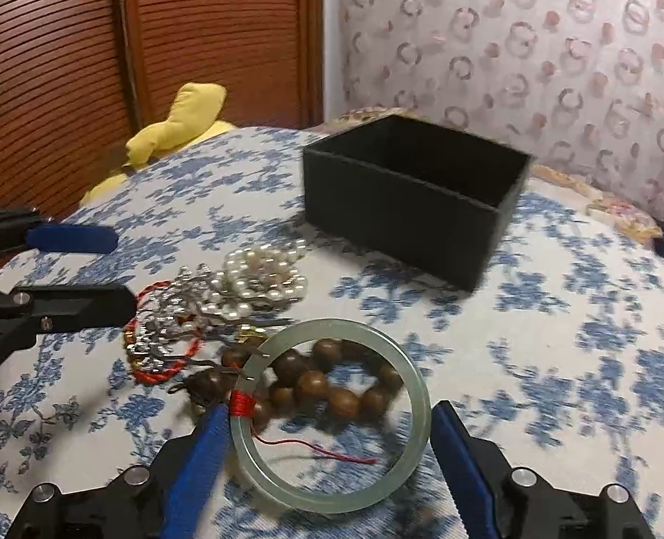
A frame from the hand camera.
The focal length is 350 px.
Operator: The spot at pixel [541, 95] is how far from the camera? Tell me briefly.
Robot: From the lens, the spot at pixel [541, 95] is about 150.0 centimeters away.
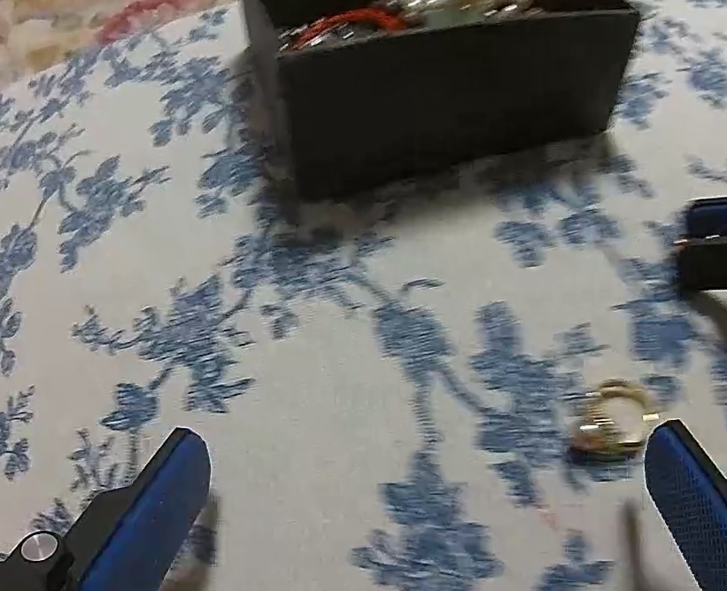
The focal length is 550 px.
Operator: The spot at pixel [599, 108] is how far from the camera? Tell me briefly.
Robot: From the lens, the spot at pixel [599, 108] is about 18.3 centimeters away.
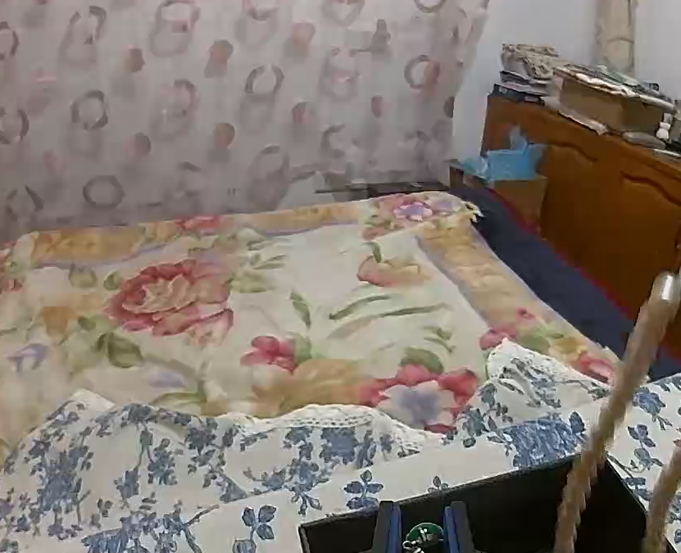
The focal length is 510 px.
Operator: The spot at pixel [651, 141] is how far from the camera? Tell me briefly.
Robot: From the lens, the spot at pixel [651, 141] is about 141.0 centimeters away.
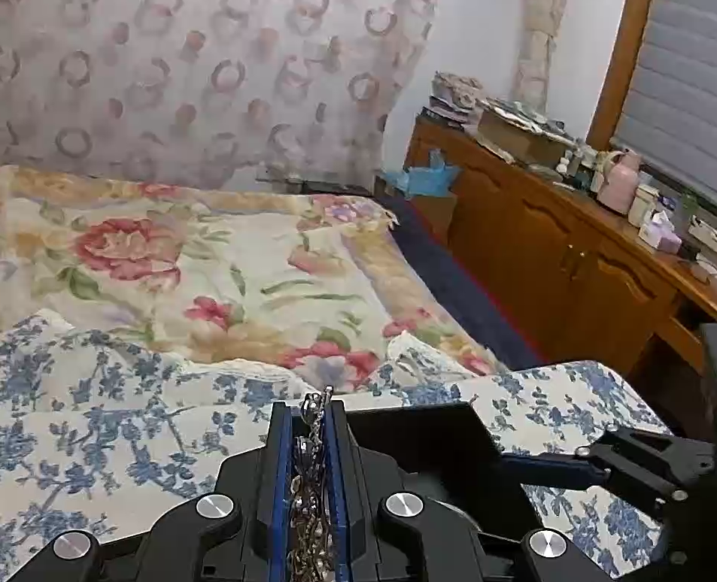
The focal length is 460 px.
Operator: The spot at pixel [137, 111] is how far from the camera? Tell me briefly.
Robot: From the lens, the spot at pixel [137, 111] is about 164.7 centimeters away.
